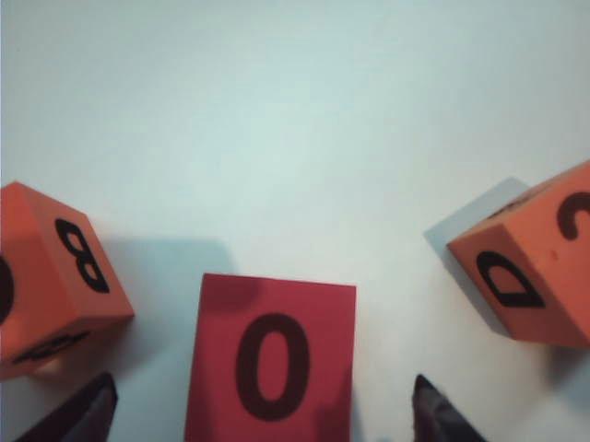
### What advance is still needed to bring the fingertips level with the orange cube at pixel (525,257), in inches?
Approx. 2.1 in.

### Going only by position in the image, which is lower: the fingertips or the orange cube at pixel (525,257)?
The fingertips.

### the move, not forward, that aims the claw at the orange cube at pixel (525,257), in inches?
Right by 3.3 in; up by 0.0 in.

